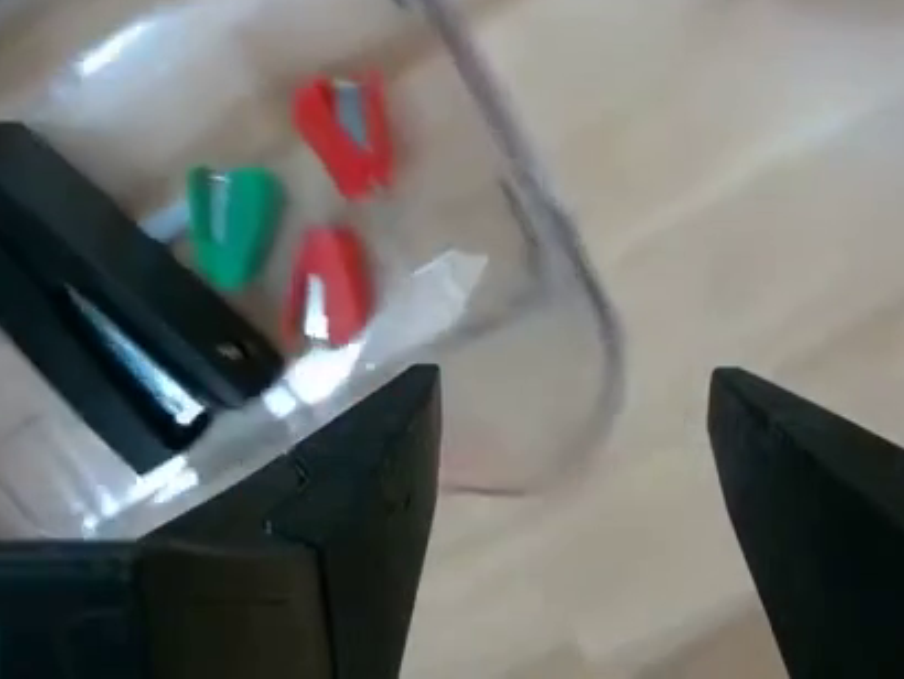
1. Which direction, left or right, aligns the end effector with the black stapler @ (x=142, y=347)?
left
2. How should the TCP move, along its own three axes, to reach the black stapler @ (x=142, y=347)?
left 129 mm, down 40 mm, forward 111 mm
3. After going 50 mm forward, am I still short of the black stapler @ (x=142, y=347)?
yes
